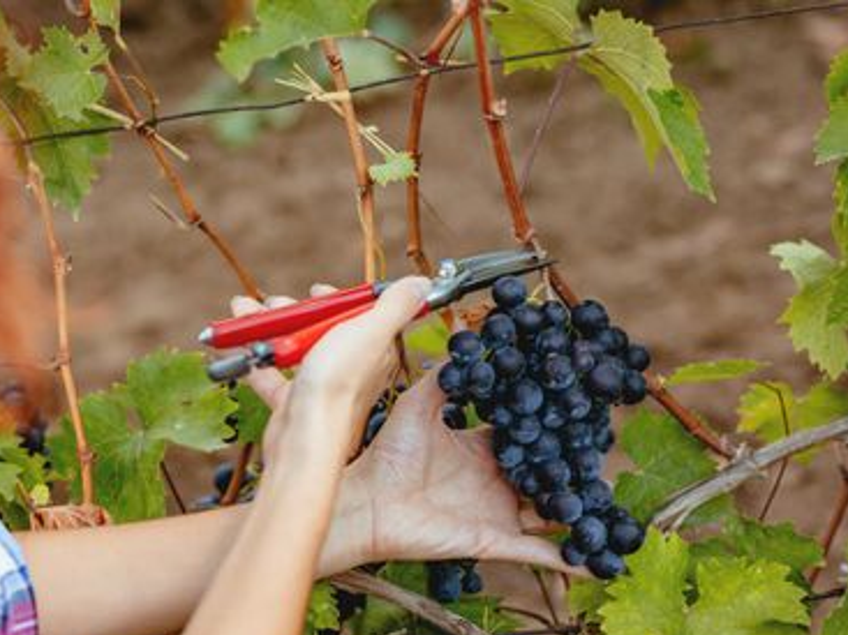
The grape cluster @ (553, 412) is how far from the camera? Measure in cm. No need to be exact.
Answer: I'd estimate 130 centimetres.
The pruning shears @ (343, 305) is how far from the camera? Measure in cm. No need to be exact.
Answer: I'd estimate 126 centimetres.
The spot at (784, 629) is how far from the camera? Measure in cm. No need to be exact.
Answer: I'd estimate 135 centimetres.
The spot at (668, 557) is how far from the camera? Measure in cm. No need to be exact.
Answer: I'd estimate 133 centimetres.
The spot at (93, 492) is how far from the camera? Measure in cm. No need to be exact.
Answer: I'd estimate 145 centimetres.
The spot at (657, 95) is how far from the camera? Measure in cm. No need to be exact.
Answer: I'd estimate 135 centimetres.
